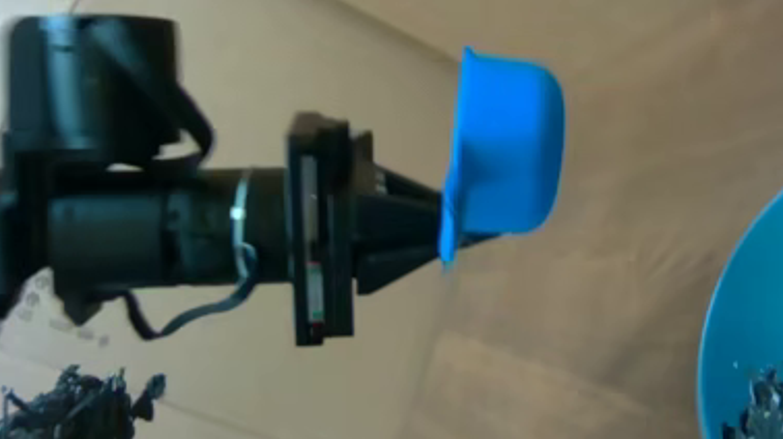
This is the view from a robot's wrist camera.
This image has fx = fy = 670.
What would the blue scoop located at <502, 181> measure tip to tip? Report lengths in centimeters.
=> 7.6
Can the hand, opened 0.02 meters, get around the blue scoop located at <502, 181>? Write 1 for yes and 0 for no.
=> 0
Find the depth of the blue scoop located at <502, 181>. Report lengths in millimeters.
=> 283
